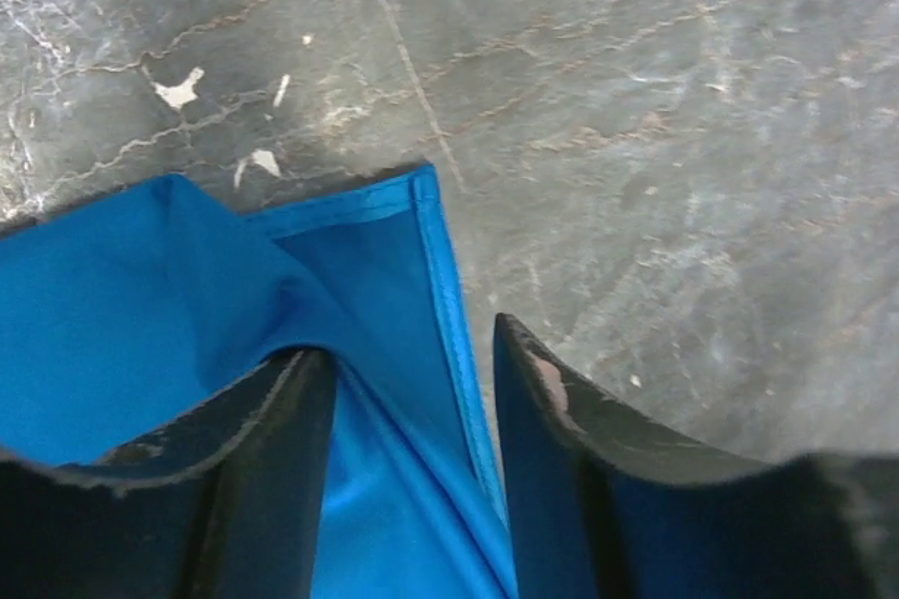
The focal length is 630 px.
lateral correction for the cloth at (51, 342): Left 8.2 cm.
